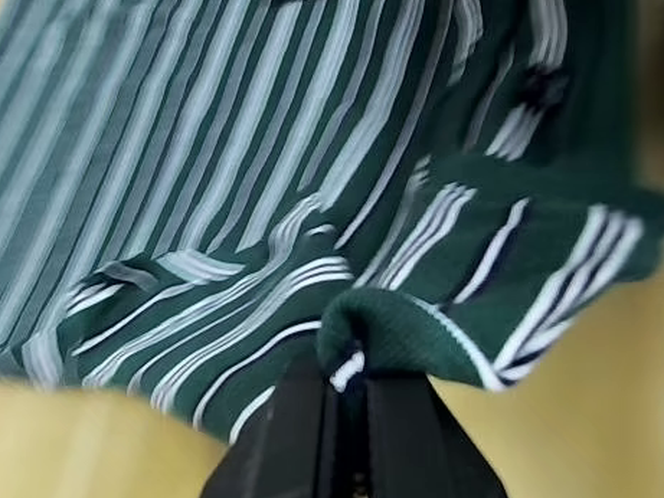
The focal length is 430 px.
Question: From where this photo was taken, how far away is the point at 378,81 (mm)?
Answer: 243 mm

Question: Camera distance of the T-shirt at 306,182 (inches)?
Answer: 8.9 in

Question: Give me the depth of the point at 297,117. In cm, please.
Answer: 25.2 cm

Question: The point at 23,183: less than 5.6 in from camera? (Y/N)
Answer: N

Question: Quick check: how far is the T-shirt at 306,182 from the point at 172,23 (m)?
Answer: 0.167 m

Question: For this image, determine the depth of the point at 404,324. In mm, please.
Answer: 77 mm

